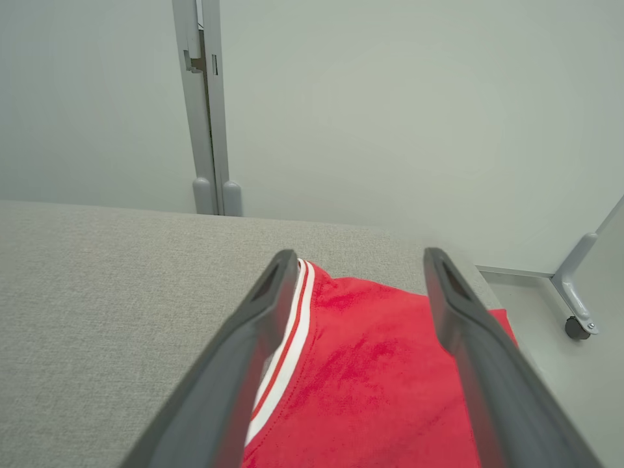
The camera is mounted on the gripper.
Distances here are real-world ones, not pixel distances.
Operator: How far from the point at x=468, y=77 is the point at x=399, y=177?
Robot: The distance is about 25.0 cm.
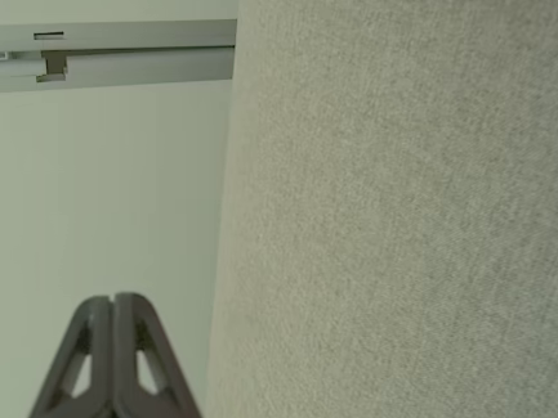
Operator: How far from the point at x=89, y=17 is the point at x=461, y=82?
Robot: The distance is about 61.3 cm.
